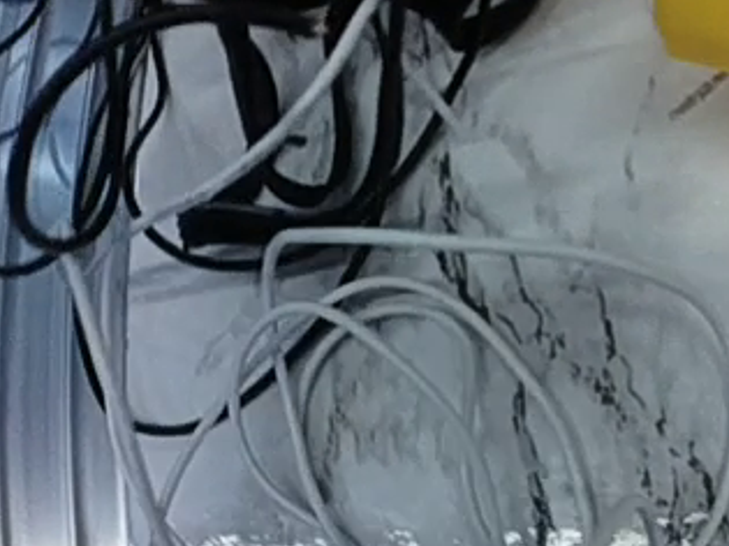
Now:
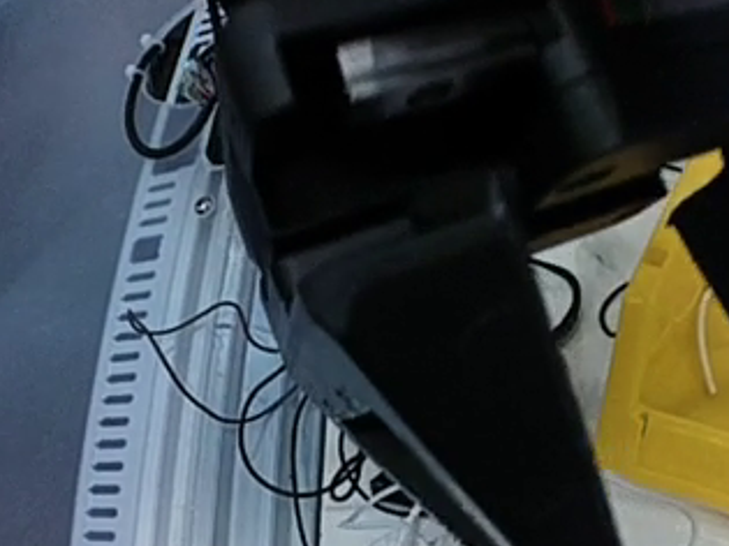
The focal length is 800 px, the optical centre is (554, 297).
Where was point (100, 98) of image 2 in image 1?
out of view
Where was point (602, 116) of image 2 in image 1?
moved
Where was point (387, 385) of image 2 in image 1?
moved
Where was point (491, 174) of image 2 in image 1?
moved
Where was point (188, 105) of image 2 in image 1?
out of view
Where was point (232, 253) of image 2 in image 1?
out of view
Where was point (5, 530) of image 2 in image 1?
out of view
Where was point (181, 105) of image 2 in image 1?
out of view
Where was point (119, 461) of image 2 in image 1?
out of view
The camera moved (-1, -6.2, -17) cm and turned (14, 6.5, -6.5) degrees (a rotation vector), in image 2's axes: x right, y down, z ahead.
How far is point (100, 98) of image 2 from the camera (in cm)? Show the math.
In image 1: out of view, so can't triangulate
Estimated depth: about 43.6 cm
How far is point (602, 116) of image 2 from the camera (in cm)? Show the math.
In image 1: it moved, so can't triangulate
Estimated depth: about 8.1 cm
